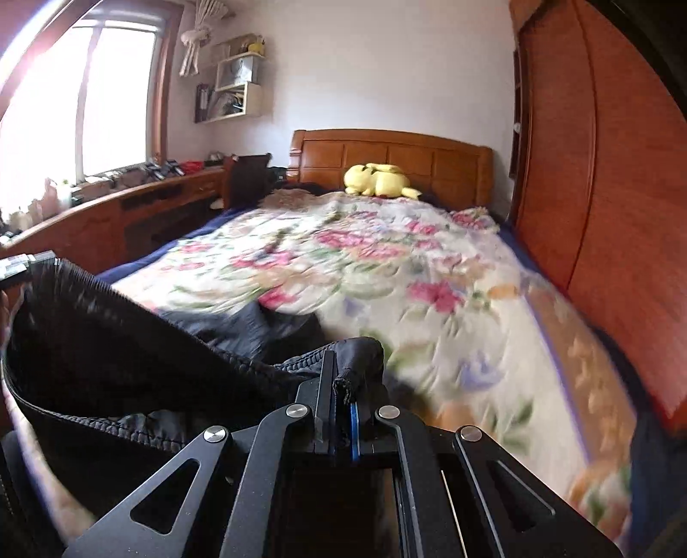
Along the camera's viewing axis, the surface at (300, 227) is 1112 millimetres out.
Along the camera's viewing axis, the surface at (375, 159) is 1616 millimetres out.
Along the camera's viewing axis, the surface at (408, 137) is 1519 millimetres out.
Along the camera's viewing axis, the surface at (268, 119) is 1757 millimetres out.
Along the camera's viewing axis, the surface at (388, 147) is 1571 millimetres out.
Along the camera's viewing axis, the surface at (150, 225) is 1283 millimetres out.
